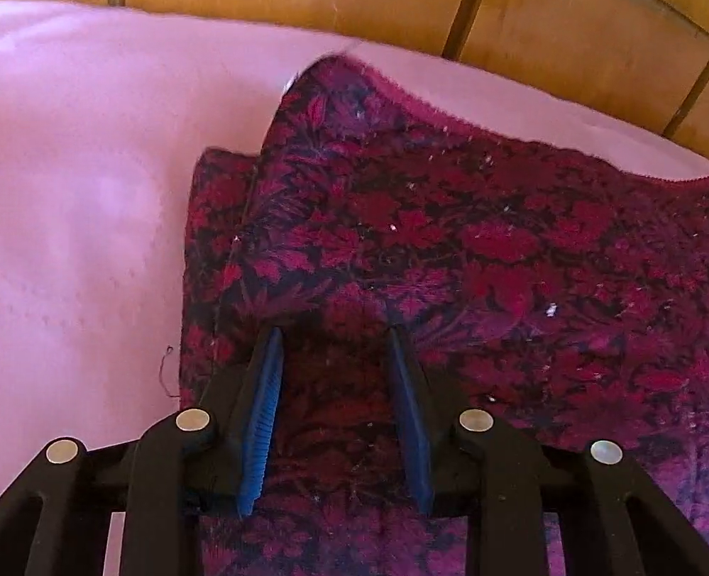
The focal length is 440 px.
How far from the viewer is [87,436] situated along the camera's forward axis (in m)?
0.123

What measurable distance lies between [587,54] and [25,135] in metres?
0.582

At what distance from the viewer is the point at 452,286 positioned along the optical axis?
0.445 feet

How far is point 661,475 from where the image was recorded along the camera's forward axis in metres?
0.110

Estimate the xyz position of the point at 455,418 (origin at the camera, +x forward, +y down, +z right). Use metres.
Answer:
(0.084, 0.027, 0.020)

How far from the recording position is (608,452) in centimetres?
7.0

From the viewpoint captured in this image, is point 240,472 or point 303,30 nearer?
point 240,472

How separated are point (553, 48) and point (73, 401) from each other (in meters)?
0.560

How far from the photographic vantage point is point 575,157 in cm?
19.1

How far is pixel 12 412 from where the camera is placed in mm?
116

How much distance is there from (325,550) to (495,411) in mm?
61

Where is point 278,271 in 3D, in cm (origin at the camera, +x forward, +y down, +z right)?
(12.3, -0.5, -2.2)

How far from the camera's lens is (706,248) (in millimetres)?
171

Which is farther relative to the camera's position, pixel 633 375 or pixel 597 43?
pixel 597 43

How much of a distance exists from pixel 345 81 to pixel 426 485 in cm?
16.2

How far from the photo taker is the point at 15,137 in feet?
0.606

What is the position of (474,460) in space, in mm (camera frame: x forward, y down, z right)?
(76, 33, 23)

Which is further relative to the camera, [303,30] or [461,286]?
[303,30]

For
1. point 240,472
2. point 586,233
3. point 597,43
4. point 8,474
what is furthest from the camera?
point 597,43

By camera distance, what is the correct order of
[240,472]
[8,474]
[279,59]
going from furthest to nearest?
[279,59] → [8,474] → [240,472]

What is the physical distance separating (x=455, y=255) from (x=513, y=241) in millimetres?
26

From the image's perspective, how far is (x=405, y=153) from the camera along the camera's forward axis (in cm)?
17.7

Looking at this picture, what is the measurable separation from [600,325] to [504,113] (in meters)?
0.258
